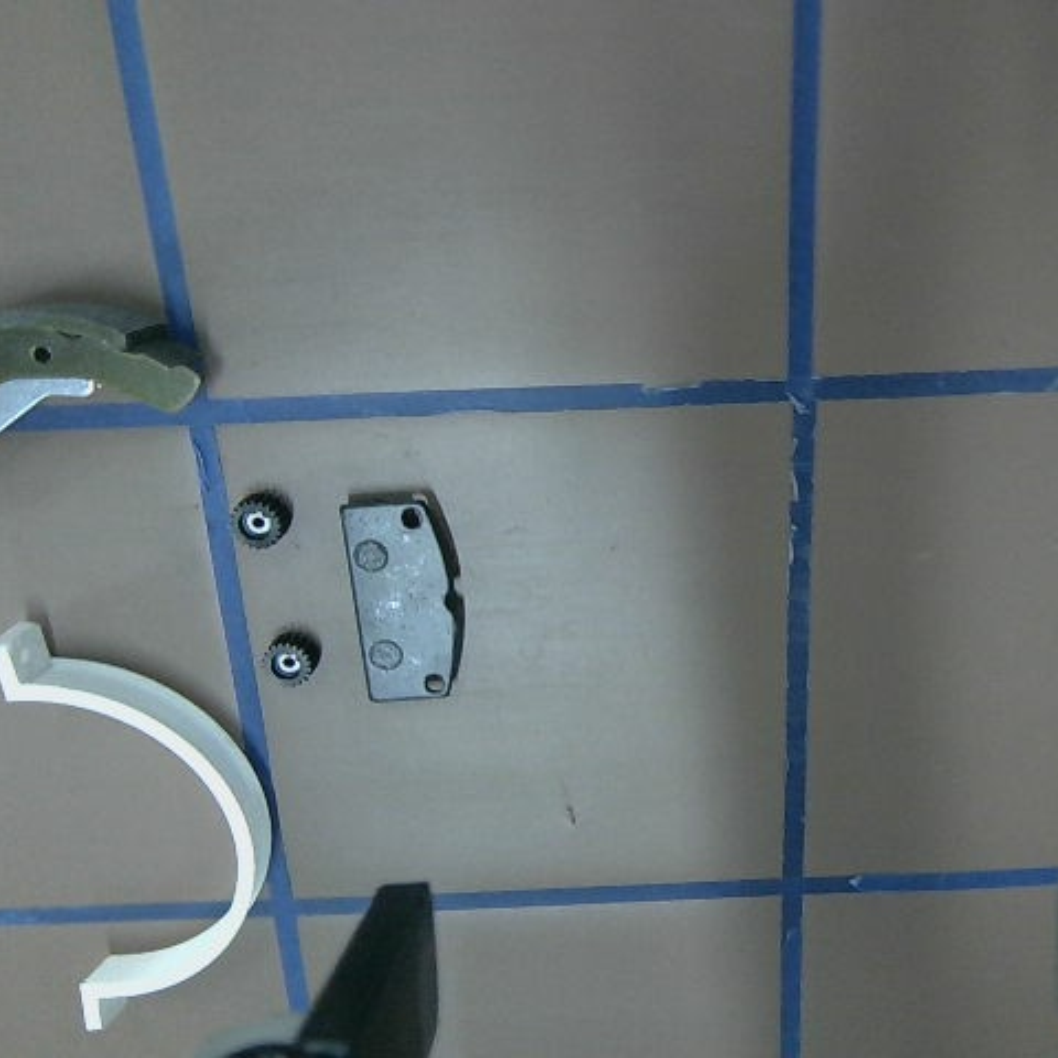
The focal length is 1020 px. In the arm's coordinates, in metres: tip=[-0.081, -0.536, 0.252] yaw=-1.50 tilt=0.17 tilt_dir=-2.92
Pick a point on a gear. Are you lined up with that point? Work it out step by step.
Gear: pixel (263, 516)
Where the gripper would land: (673, 489)
Gap right in the image ≈ -0.166 m
Gap up in the image ≈ -0.004 m
Image right, in the arm's axes = (cos(yaw), sin(yaw)) = (cos(-1.50), sin(-1.50)) = (0.071, -0.997)
Image up, in the arm's axes = (-sin(yaw), cos(yaw)) = (0.997, 0.071)
Move = gap right × image right + gap up × image up = -0.166 × (0.071, -0.997) + (-0.004) × (0.997, 0.071) = (-0.016, 0.165) m
Goal = tip + move = (-0.081, -0.536) + (-0.016, 0.165) = (-0.097, -0.371) m
Length of the move = √((-0.016)² + 0.165²) = 0.166 m
Lined up (within 0.02 m)? 0.166 ≥ 0.02, so no
